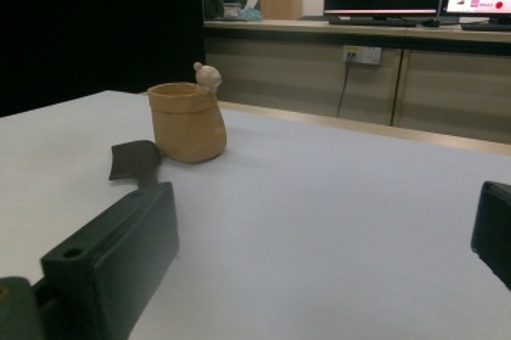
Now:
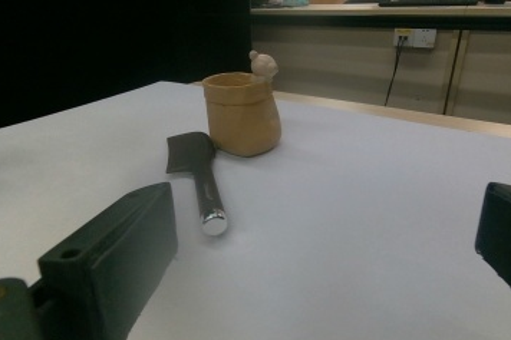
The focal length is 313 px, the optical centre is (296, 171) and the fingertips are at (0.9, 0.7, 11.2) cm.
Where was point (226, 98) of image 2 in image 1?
[170, 106]
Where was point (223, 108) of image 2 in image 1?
[168, 116]
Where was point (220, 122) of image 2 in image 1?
[165, 130]
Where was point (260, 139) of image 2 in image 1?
[206, 147]
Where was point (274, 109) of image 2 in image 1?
[220, 118]
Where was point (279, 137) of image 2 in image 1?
[224, 144]
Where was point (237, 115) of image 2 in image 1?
[182, 123]
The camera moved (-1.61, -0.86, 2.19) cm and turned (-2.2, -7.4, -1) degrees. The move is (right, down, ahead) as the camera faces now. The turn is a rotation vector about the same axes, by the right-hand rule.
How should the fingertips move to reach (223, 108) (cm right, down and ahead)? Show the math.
Same point in image 1: (168, 116)
Lens distortion: small
Without the rotation = (168, 116) rotated by (2.2, 7.4, 1) degrees = (213, 104)
Disparity in x = 213 - 223 = -10 px
Pixels from centre = 213 - 296 = -83 px
Depth = (focal length * move right - pixels from centre * move ahead) / disparity = (313 * (-1.61) - (-83) * 2.19) / (-10) = (-503.93 - (-181.77)) / (-10) = -322.16 / (-10) = 32.2 cm
Right of the camera = (x - centre x) * depth / focal length = (223 - 296) * 32.2 / 313 = -7.5 cm
Down from the camera = (y - centre y) * depth / focal length = (108 - 171) * 32.2 / 313 = -6.5 cm
Offset = (right, down, depth) - fingertips = (-7.5, -6.5, 32.2) - (0.9, 0.7, 11.2) = (-8.4, -7.2, 21.0) cm
If I closed now, would that point be between the fingertips? no
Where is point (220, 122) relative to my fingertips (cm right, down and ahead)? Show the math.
Same point in image 1: (165, 130)
Lens distortion: small
Without the rotation = (165, 130) rotated by (2.2, 7.4, 1) degrees = (211, 118)
Disparity in x = 211 - 220 = -9 px, too small to triangulate
Estimated depth: about 33.7 cm
Right of the camera = (x - centre x) * depth / focal length = (220 - 296) * 33.7 / 313 = -8.2 cm
Down from the camera = (y - centre y) * depth / focal length = (122 - 171) * 33.7 / 313 = -5.3 cm
Offset = (right, down, depth) - fingertips = (-8.2, -5.3, 33.7) - (0.9, 0.7, 11.2) = (-9.1, -6.0, 22.5) cm
If I closed now, would that point be between the fingertips? no
